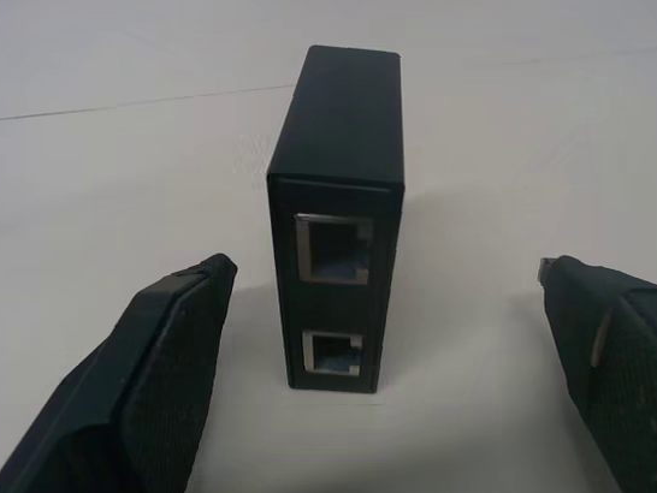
Q1. From the camera, how far is the small black box, in mm? A rough figure will do. Spell it out. (Use unknown if it's out of view.)
A1. Sixty-nine millimetres.

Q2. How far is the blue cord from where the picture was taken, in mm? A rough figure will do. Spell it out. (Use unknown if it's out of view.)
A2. unknown

